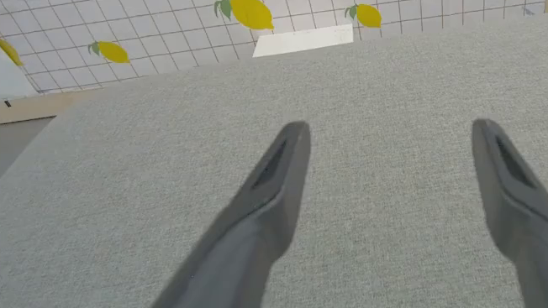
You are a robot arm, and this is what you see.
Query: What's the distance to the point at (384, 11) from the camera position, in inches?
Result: About 34.3 in
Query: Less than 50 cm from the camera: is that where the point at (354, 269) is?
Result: Yep
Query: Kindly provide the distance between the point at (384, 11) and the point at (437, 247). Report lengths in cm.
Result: About 76.8 cm
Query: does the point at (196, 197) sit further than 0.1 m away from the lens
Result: Yep
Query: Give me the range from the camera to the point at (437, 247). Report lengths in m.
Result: About 0.219 m
